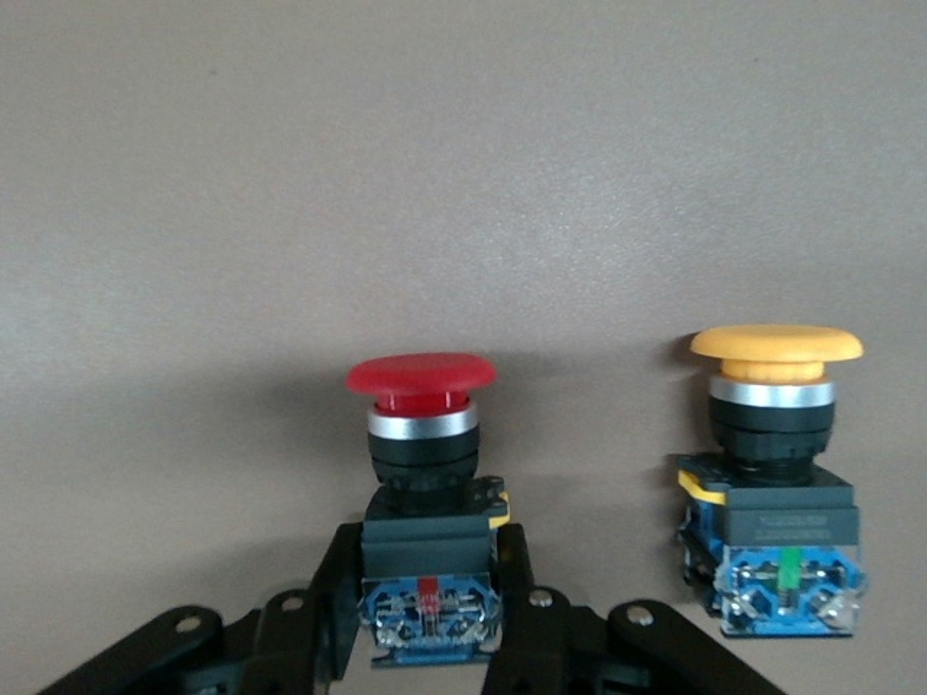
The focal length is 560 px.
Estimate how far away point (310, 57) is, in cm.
15.9
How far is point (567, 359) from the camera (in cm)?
16.4
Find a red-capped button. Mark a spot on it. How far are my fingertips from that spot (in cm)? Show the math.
Where the fingertips would meet: pixel (429, 553), depth ≈ 16.4 cm
Red-capped button: pixel (426, 384), depth ≈ 13.8 cm
Forward = object depth - fingertip depth = 13.8 - 16.4 = -2.6 cm
Right of the fingertips ≈ 0.1 cm
Down from the fingertips ≈ -5.1 cm
Straight-line distance = sqrt(forward^2 + right^2 + down^2) = sqrt((-2.6)^2 + 0.1^2 + (-5.1)^2) = 5.7 cm
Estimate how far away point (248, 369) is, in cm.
16.5
